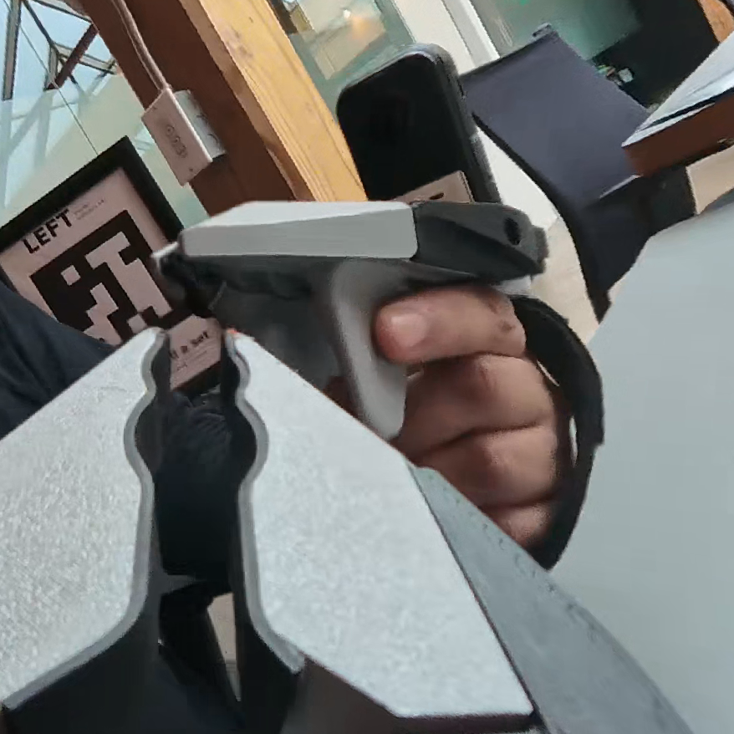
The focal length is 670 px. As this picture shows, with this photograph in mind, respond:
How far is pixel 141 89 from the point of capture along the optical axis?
0.972 meters

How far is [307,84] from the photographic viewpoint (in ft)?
3.409

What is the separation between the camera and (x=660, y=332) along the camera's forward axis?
0.505 m

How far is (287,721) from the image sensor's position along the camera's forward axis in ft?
0.232

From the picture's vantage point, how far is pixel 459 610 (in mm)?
78

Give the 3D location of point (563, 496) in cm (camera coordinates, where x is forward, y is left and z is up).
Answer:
(22.7, -5.5, -4.1)

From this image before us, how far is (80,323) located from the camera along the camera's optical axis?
30.71 inches

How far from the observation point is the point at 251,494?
0.089 metres

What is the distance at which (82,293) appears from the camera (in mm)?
777

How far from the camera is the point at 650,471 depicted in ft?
1.158
